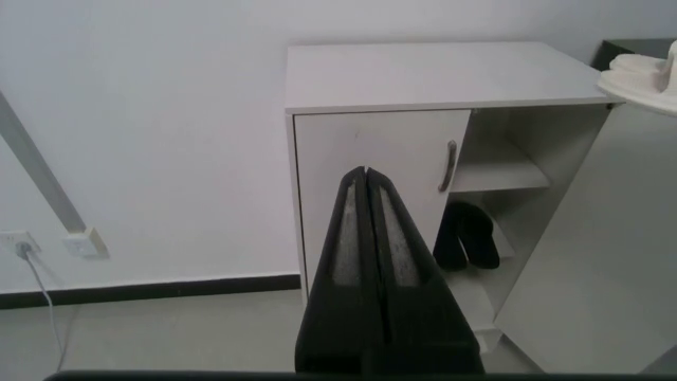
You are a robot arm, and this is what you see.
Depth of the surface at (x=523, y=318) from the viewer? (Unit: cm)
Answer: 76.6 cm
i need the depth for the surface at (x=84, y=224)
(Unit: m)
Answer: 0.834 m
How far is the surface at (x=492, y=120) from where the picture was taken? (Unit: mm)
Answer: 775 mm
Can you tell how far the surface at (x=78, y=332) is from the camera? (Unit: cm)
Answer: 96.1 cm
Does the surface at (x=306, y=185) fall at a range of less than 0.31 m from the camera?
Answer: No
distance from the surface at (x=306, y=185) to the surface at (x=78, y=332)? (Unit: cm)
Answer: 91.8 cm
